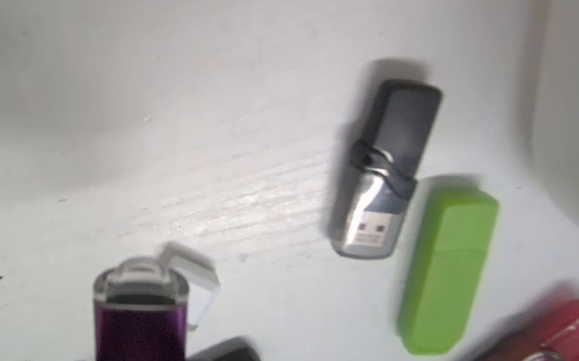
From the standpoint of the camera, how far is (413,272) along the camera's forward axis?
0.583 ft

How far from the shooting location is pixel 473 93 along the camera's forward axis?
156mm

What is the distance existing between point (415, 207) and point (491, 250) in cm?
3.4

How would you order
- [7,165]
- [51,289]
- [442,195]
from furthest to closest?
[442,195] → [51,289] → [7,165]

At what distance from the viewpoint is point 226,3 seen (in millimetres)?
120

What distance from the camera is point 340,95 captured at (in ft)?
0.468

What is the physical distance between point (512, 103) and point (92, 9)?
0.127 m

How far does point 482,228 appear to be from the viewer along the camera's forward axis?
0.170m

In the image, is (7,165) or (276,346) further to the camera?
(276,346)

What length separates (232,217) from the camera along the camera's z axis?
0.150m

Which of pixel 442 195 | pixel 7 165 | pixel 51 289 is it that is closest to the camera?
pixel 7 165

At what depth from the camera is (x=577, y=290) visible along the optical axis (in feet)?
0.677

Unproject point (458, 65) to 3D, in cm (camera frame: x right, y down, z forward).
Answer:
(4.6, -3.2, 15.1)

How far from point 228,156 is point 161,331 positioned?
67 mm

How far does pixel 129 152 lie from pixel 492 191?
117 mm

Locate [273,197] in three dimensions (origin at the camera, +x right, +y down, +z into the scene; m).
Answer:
(-0.006, 0.005, 0.151)

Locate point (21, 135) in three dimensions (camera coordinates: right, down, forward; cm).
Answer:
(-7.6, -1.1, 11.7)

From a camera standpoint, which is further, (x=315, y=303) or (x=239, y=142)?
(x=315, y=303)

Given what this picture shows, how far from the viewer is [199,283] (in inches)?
6.02

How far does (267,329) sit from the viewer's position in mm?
174

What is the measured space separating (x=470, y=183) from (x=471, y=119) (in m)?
0.021

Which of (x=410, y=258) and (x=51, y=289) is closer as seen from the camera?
(x=51, y=289)

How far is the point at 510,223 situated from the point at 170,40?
0.128 metres
